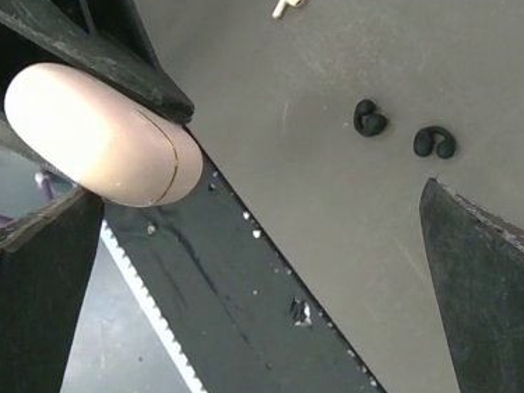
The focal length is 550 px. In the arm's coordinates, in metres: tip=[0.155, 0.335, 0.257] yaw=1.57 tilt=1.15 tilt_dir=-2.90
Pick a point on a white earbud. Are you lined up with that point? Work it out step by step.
White earbud: at (288, 2)
Where the gripper would land if it went straight down: (437, 223)
Gap right in the image ≈ -0.103 m
Gap up in the image ≈ 0.171 m
Image right, in the arm's axes = (cos(yaw), sin(yaw)) = (cos(1.57), sin(1.57)) = (0.001, 1.000)
Image up, in the arm's axes = (-sin(yaw), cos(yaw)) = (-1.000, 0.001)
Move = gap right × image right + gap up × image up = -0.103 × (0.001, 1.000) + 0.171 × (-1.000, 0.001) = (-0.171, -0.103) m
Target = tip + move = (0.155, 0.335) + (-0.171, -0.103) = (-0.016, 0.232) m
Distance to move = √((-0.171)² + (-0.103)²) = 0.200 m
Lined up (within 0.02 m)? 0.200 ≥ 0.02, so no
